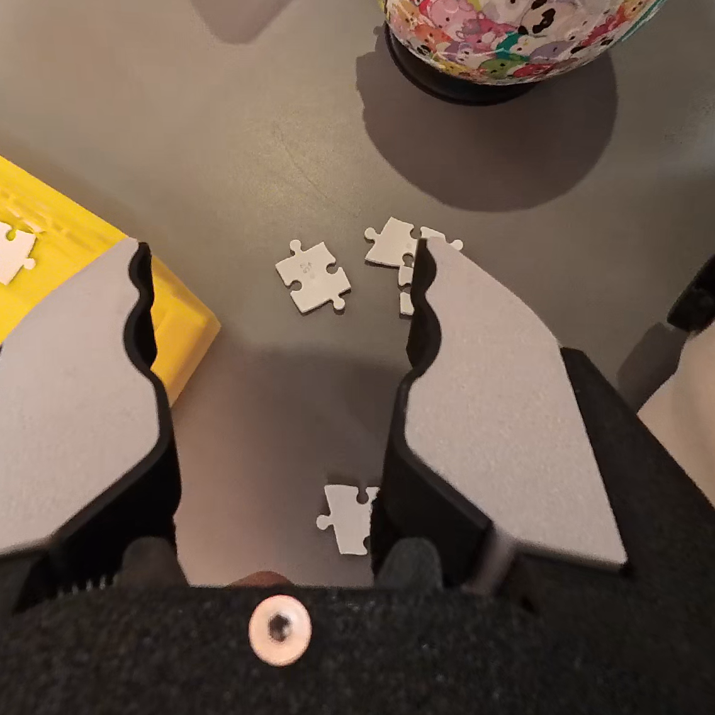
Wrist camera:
So how far away from us is the surface at column 391, row 357 in this picture?
(A) 243 millimetres
(B) 845 millimetres
(C) 453 millimetres
(D) 130 millimetres
A
Straight-line distance, the surface at column 703, row 364 to the surface at column 454, row 290?
(A) 185 millimetres
(B) 370 millimetres
A
Need to know if the surface at column 454, row 290 is further from the camera than the surface at column 277, row 310.
(A) No
(B) Yes
A
Where along the depth axis is the surface at column 703, row 364, counting from the camera?
(A) 56 millimetres
(B) 242 millimetres
(C) 27 millimetres
(D) 117 millimetres
B
